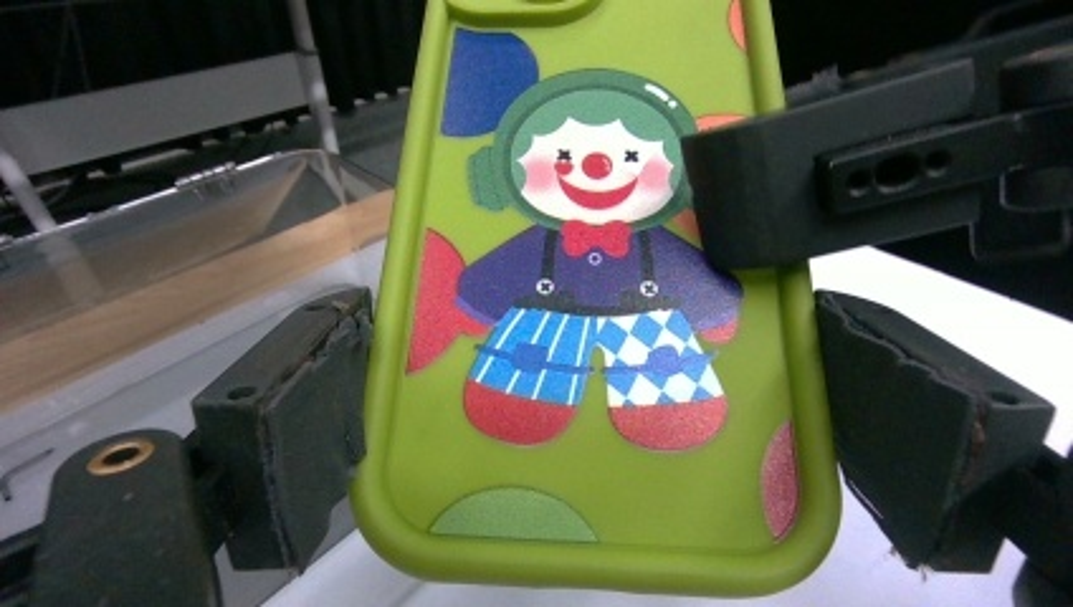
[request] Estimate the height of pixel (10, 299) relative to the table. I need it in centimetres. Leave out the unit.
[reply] 7.0
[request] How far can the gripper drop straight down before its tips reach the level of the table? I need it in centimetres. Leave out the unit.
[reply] 16.1
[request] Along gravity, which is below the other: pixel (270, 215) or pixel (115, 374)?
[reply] pixel (115, 374)
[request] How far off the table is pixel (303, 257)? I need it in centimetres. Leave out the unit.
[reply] 2.0
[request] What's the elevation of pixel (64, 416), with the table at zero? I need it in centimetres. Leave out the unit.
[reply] 0.0
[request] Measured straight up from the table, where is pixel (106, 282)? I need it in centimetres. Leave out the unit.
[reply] 5.8
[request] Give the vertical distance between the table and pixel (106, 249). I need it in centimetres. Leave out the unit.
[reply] 7.7
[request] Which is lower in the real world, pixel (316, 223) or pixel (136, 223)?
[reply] pixel (316, 223)
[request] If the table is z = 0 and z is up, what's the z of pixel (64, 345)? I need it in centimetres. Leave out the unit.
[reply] 2.7
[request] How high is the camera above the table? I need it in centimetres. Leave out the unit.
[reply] 24.0
